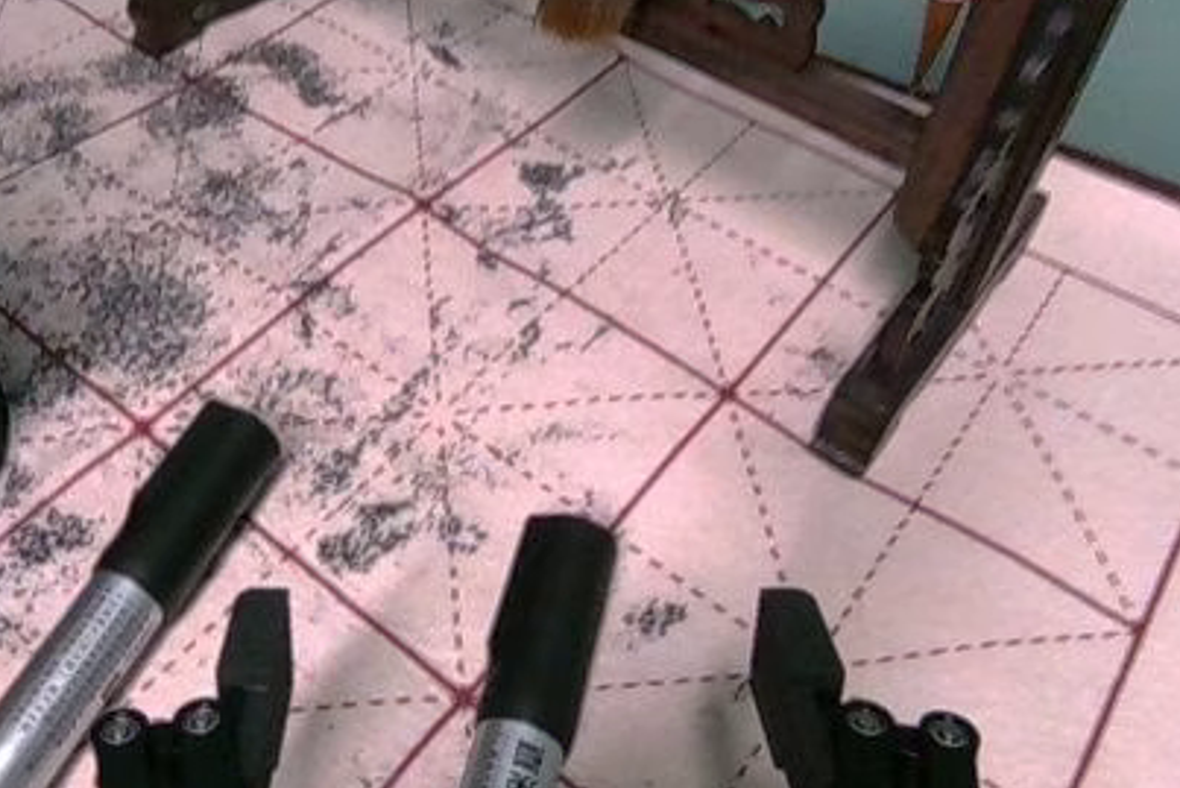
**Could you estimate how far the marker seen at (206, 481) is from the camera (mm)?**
240 mm

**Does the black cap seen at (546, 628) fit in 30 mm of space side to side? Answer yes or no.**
yes

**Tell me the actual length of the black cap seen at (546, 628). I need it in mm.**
41 mm

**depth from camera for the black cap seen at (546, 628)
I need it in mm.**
217 mm

